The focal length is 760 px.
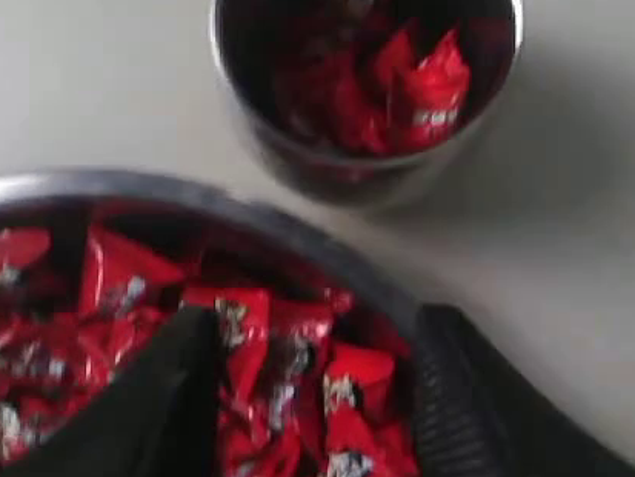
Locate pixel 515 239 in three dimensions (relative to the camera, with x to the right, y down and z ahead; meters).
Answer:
(0.059, 0.000, 0.225)

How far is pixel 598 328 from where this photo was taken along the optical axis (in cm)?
22.3

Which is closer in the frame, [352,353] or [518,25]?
[518,25]

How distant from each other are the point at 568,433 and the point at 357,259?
11.0cm

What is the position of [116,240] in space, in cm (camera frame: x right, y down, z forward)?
(-5.5, 0.0, 20.8)

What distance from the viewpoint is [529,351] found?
8.78 inches

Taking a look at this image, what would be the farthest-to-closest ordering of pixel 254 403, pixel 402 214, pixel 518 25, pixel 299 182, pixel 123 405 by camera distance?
pixel 402 214 → pixel 254 403 → pixel 299 182 → pixel 518 25 → pixel 123 405

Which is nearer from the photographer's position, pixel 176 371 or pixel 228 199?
pixel 176 371

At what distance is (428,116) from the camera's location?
0.603 feet

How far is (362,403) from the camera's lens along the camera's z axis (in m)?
0.203

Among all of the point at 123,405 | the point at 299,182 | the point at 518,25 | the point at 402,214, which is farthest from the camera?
the point at 402,214

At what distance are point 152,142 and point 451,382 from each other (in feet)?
0.516

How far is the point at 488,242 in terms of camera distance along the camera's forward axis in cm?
22.5

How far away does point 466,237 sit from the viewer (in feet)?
0.740

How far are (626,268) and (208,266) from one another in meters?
0.121

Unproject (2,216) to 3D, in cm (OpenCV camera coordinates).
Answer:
(-8.1, -0.6, 19.6)

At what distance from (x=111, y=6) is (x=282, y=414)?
5.28 inches

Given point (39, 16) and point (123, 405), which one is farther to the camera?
point (39, 16)

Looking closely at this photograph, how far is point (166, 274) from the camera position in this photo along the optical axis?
0.685ft

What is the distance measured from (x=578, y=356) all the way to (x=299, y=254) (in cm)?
9.0

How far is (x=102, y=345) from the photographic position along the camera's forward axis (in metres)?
0.203

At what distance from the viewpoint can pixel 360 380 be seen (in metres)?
0.205

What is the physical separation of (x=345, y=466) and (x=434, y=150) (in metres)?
0.094
